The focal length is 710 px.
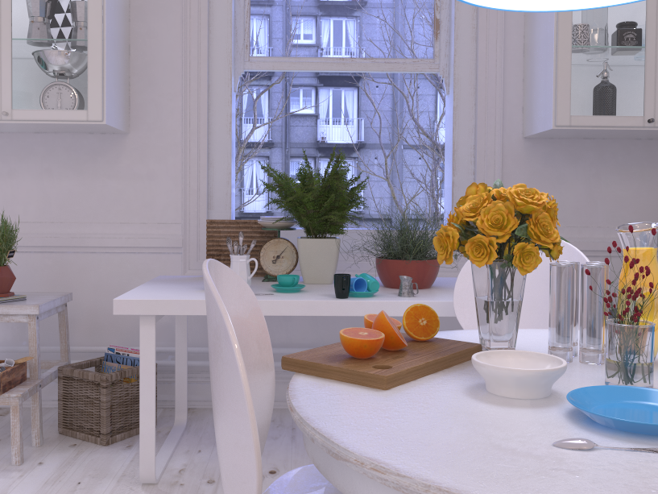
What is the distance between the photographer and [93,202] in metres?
3.22

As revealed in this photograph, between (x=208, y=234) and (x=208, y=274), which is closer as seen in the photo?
(x=208, y=274)

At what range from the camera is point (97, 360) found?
2966 millimetres

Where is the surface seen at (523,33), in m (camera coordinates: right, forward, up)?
(0.89, 3.25, 0.97)

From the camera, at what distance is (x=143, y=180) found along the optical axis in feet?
10.6

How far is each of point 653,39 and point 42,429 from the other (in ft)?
9.34

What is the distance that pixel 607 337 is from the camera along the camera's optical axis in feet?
3.91

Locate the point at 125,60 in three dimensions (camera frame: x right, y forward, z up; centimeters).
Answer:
(-90, 312, 83)

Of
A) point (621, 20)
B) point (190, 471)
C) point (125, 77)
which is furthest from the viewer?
point (125, 77)

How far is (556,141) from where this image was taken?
3285 mm

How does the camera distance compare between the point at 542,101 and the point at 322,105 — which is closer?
the point at 542,101

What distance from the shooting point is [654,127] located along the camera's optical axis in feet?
9.54

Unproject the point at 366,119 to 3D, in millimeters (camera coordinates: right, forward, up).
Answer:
(349, 6571, 1176)

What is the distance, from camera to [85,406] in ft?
9.10

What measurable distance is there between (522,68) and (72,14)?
77.2 inches

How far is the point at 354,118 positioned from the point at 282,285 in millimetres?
4327

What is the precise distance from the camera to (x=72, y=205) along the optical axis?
3219 millimetres

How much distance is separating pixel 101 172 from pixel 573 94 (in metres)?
2.06

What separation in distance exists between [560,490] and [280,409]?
8.37ft

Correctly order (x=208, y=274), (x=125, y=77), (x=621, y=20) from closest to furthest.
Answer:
1. (x=208, y=274)
2. (x=621, y=20)
3. (x=125, y=77)

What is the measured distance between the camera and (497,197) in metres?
1.39

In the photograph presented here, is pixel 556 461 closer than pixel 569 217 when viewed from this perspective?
Yes

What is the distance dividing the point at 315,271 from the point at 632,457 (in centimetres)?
189
